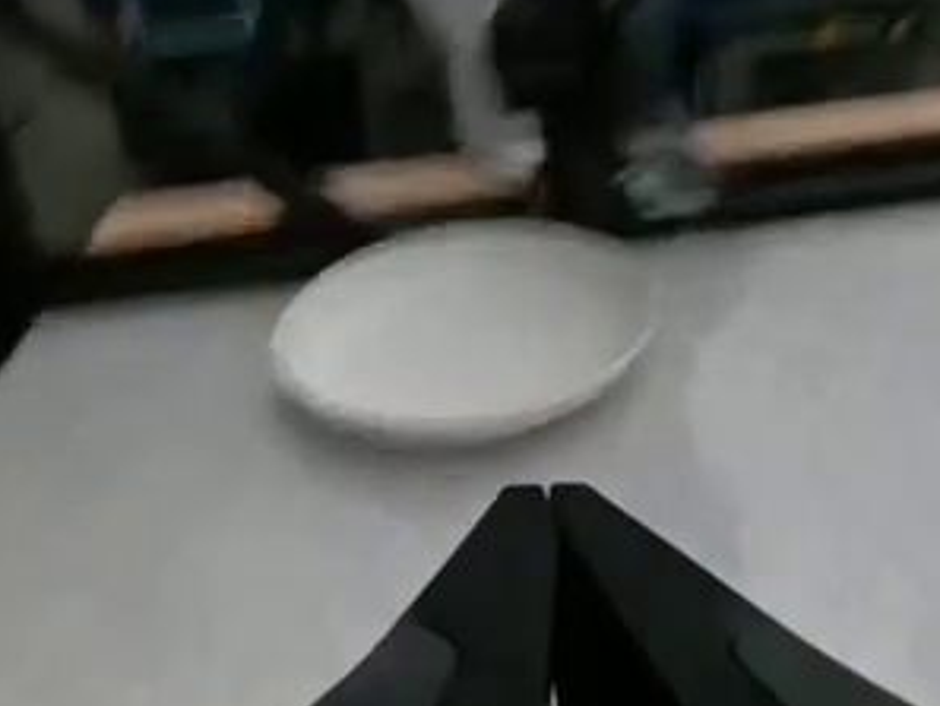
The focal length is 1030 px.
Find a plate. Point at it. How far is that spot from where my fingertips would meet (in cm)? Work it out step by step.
Where the fingertips would meet: pixel (550, 514), depth ≈ 10.9 cm
Plate: pixel (463, 337), depth ≈ 54.3 cm
Ahead = object depth - fingertip depth = 54.3 - 10.9 = 43.4 cm
Right of the fingertips ≈ -0.4 cm
Down from the fingertips ≈ -2.0 cm
Total distance = √(ahead² + right² + down²) = √(43.4² + (-0.4)² + (-2.0)²) = 43.4 cm
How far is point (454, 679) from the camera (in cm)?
6.4
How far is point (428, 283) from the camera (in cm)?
58.5
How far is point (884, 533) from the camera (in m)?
0.388
